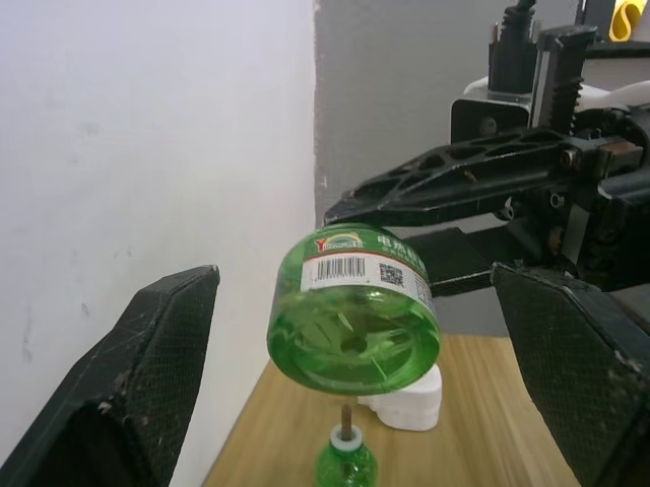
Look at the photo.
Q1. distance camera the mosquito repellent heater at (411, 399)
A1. The mosquito repellent heater at (411, 399) sits 33.8 centimeters from the camera.

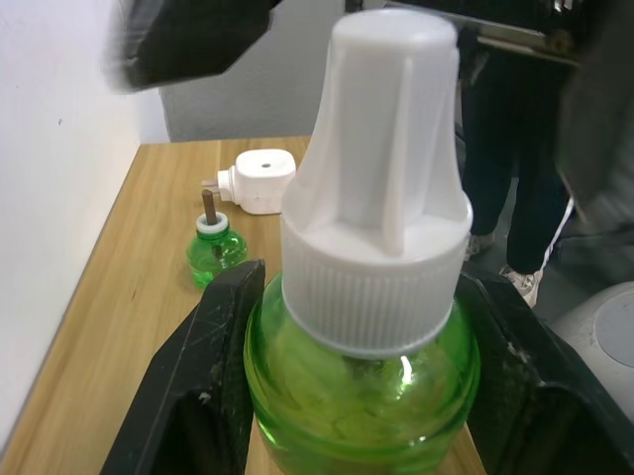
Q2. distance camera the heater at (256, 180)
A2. The heater at (256, 180) sits 35.0 centimeters from the camera.

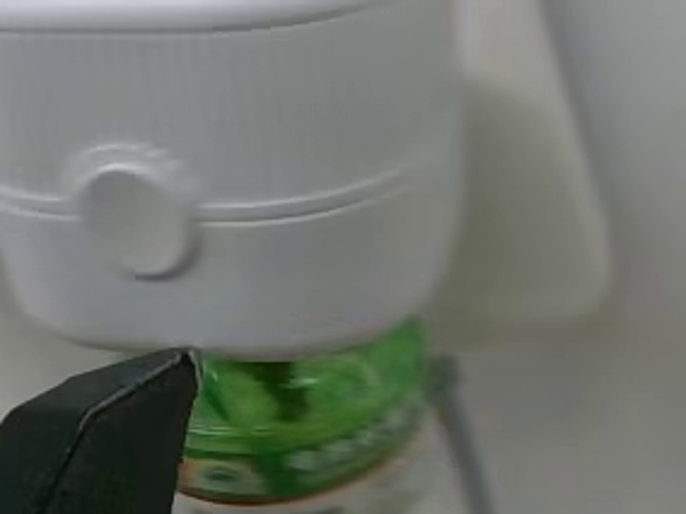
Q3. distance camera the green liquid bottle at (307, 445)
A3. The green liquid bottle at (307, 445) sits 13.4 centimeters from the camera.

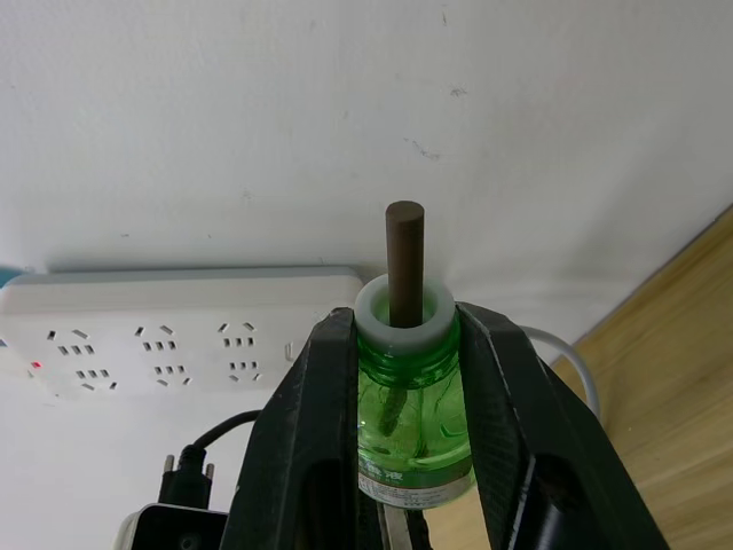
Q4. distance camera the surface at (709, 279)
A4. The surface at (709, 279) sits 24.0 centimeters from the camera.

